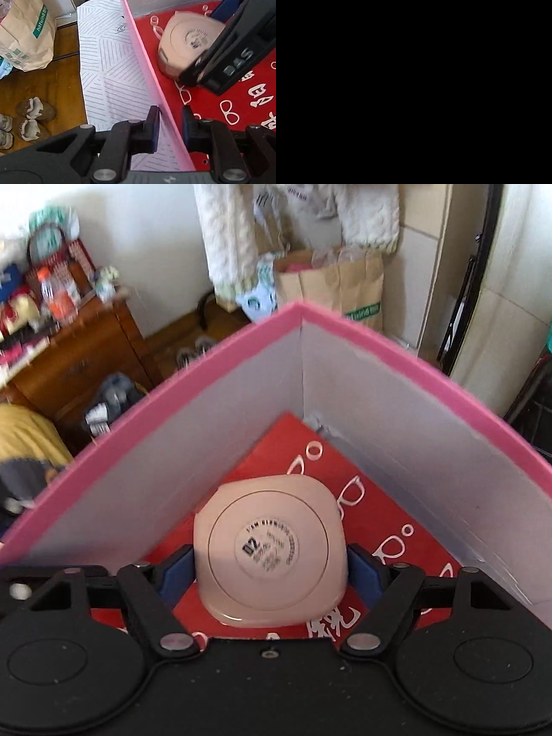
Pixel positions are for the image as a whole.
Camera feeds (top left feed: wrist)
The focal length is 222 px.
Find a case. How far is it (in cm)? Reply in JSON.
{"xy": [187, 46], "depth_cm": 21.1}
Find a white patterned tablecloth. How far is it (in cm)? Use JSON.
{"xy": [110, 72], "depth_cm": 25.5}
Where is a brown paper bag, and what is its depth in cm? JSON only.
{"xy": [24, 37], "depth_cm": 74.4}
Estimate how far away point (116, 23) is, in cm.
29.9
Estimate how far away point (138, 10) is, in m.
0.270
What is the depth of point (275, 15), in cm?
10.0
